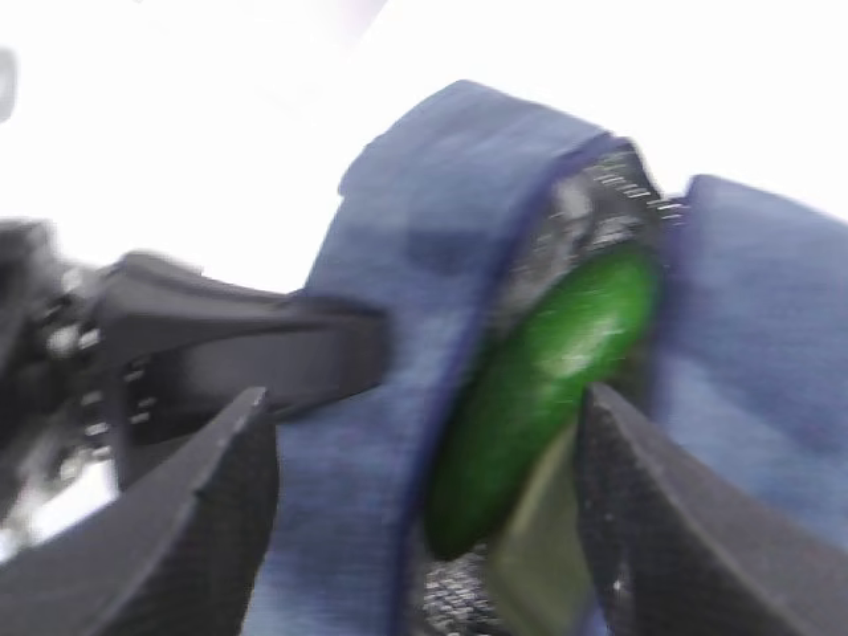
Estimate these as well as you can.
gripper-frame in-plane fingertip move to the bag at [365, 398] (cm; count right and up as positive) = -1, -2
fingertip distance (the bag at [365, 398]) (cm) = 5
